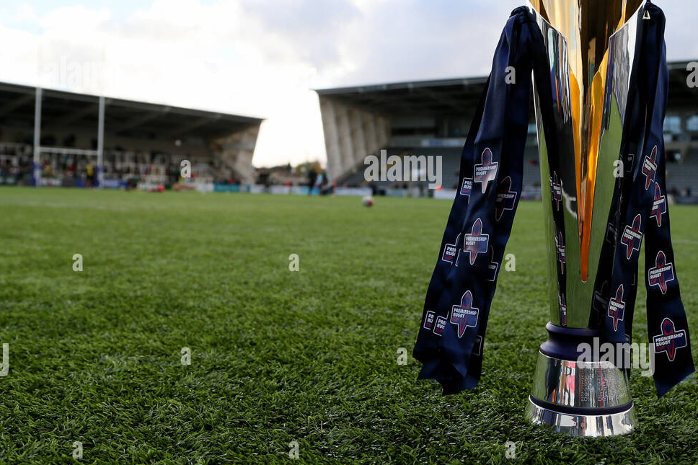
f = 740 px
Question: Distance from the spot at pixel column 637, row 143 to the gold trophy top at column 587, row 26? Tell me briefly.
Answer: Estimated: 16.0 centimetres.

Question: Measure the trophy at column 582, row 170 to the silver trophy base at column 578, row 389, straight line. Tell me briefly.
Answer: Close to 27.5 centimetres.

Question: If I'm looking through this camera, how far away is the silver trophy base at column 578, row 389? Tell me briefly.
Answer: Looks like 92.0 centimetres.

Question: What depth does the camera see the gold trophy top at? Tell me briefly.
Answer: Somewhere near 91.9 centimetres.

Question: The spot at pixel column 637, row 143 is how far from the camera? Answer in a sentence.
Answer: The depth is 92.7 centimetres.

Question: depth from camera for the trophy
Tell me briefly.
Answer: About 93.0 centimetres from the camera.

